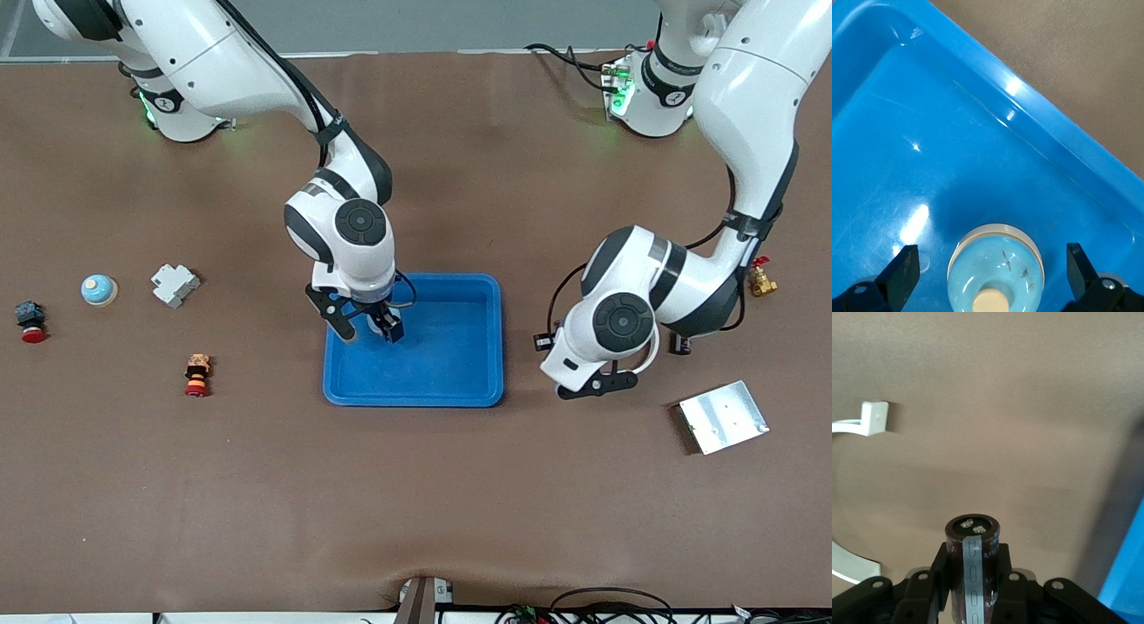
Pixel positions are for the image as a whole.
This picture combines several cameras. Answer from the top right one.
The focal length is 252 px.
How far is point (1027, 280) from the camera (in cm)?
14.8
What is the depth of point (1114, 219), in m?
0.17
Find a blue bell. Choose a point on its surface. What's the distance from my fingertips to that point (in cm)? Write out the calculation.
Where the fingertips would meet: pixel (992, 248), depth ≈ 16.4 cm
Blue bell: pixel (995, 268), depth ≈ 14.6 cm
Forward = object depth − fingertip depth = 14.6 − 16.4 = -1.8 cm
Right of the fingertips ≈ 0.3 cm
Down from the fingertips ≈ 0.5 cm
Distance = √(forward² + right² + down²) = √((-1.8)² + 0.3² + 0.5²) = 1.9 cm
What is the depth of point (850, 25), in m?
0.14
